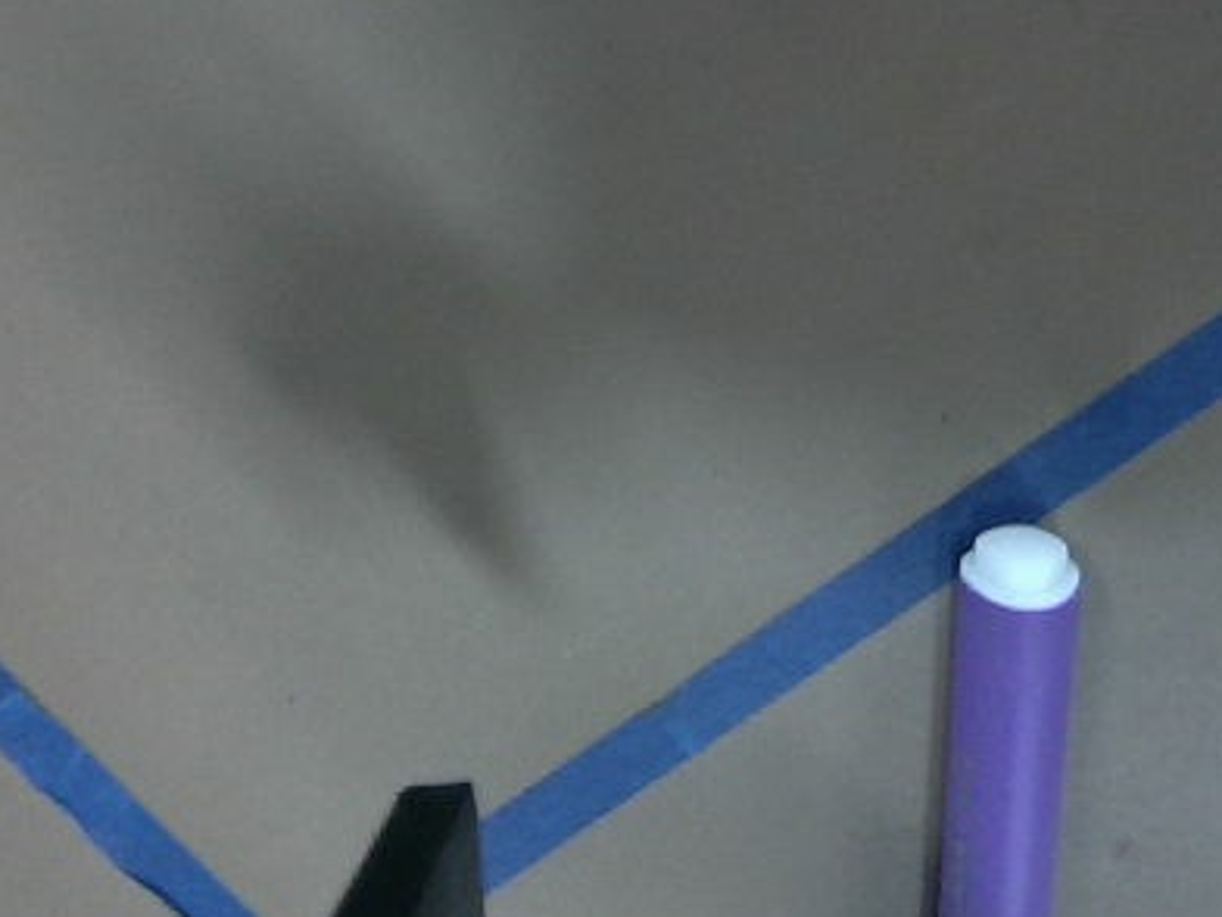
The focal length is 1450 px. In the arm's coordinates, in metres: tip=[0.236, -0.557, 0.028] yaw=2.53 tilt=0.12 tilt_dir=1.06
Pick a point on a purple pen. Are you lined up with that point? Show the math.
Purple pen: at (1017, 578)
Where the gripper would land: (890, 651)
Gap right in the picture ~ 0.015 m
Gap up in the picture ~ 0.015 m
Picture right, in the arm's axes = (cos(yaw), sin(yaw)) = (cos(2.53), sin(2.53)) = (-0.819, 0.574)
Picture up, in the arm's axes = (-sin(yaw), cos(yaw)) = (-0.574, -0.819)
Move = gap right * picture right + gap up * picture up = 0.015 * (-0.819, 0.574) + 0.015 * (-0.574, -0.819) = (-0.021, -0.004) m
Target = tip + move = (0.236, -0.557) + (-0.021, -0.004) = (0.215, -0.561) m
Length of the move = sqrt((-0.021)**2 + (-0.004)**2) = 0.021 m
Lined up (within 0.02 m)? 0.021 >= 0.02, so no
